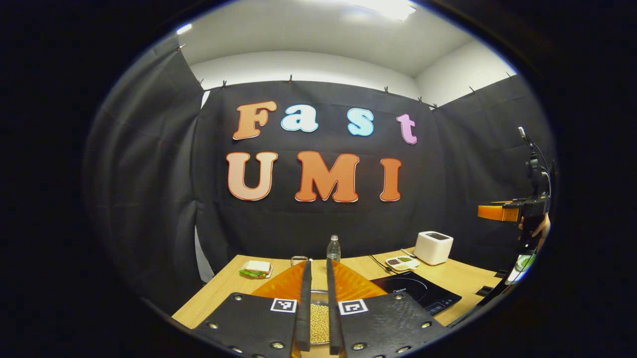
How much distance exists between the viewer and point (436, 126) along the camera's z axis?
1025mm

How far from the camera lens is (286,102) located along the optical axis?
0.881 m

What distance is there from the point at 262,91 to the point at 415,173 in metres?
1.245

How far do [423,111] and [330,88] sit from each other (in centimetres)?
82.7

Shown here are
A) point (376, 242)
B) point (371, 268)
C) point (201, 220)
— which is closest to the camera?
point (371, 268)

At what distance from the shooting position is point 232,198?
853 mm

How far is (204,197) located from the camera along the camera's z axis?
0.798m

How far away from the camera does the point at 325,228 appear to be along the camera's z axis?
922mm

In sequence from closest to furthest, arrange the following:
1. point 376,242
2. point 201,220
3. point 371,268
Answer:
point 371,268, point 201,220, point 376,242

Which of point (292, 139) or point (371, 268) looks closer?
point (371, 268)

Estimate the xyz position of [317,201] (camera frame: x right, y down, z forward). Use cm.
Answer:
(-0.3, 13.5, 92.2)

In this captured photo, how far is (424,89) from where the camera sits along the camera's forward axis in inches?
41.06

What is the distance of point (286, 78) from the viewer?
989mm

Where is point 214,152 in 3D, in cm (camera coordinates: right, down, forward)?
(-63.9, -19.9, 82.0)

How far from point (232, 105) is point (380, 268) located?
4.582 ft

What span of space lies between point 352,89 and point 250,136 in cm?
77.2

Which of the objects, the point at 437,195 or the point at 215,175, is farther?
the point at 437,195

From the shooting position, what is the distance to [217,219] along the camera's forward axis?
2.764ft

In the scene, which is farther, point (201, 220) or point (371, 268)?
point (201, 220)

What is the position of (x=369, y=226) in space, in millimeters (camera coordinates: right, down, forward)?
(327, 328, 941)

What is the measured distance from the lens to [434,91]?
0.919 meters

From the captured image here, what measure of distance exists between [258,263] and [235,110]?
1.015 m

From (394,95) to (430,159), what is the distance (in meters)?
0.636
